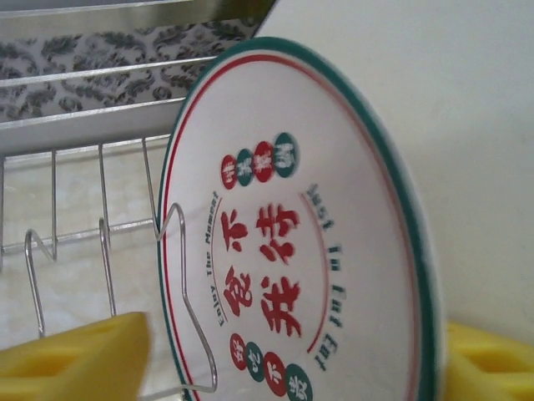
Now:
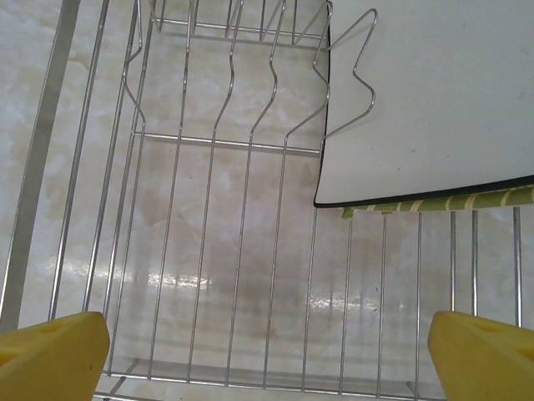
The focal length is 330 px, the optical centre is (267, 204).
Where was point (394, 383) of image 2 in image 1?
out of view
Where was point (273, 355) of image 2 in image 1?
out of view
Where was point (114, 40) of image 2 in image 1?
out of view
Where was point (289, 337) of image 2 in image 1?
out of view
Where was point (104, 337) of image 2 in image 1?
on the gripper
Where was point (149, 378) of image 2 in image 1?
out of view
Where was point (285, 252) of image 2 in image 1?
out of view
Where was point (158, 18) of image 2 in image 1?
out of view
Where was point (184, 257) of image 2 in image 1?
out of view
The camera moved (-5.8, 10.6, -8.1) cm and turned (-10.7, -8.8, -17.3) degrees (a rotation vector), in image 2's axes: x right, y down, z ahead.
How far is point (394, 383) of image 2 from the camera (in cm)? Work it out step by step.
Same point in image 1: out of view, so can't triangulate
Depth ~ 28.0 cm
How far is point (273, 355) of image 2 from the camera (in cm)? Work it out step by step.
Same point in image 1: out of view, so can't triangulate
Depth ~ 28.0 cm
